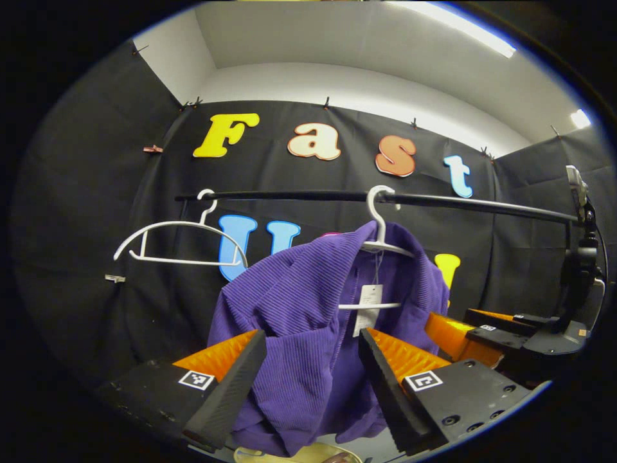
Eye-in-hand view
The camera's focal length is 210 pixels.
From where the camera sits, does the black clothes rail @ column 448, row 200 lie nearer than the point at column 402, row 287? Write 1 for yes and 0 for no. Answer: 1
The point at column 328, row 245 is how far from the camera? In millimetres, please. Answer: 236 mm.
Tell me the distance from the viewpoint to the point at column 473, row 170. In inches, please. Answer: 32.6 in.
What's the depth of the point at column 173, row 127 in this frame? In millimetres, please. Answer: 905 mm.
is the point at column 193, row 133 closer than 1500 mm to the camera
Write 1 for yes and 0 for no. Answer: 1
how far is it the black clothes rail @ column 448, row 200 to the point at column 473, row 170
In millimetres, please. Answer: 999 mm.
